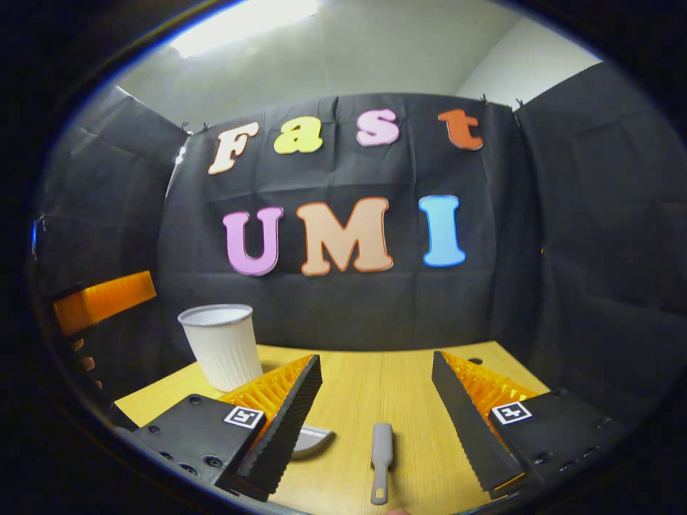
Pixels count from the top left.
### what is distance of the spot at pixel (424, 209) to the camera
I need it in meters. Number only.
0.626

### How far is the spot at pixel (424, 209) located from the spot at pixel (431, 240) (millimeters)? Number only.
104

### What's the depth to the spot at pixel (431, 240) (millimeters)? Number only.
622

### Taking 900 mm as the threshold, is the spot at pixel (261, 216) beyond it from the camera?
Nope

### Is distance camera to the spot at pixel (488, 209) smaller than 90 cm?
Yep

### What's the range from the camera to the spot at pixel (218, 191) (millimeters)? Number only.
711

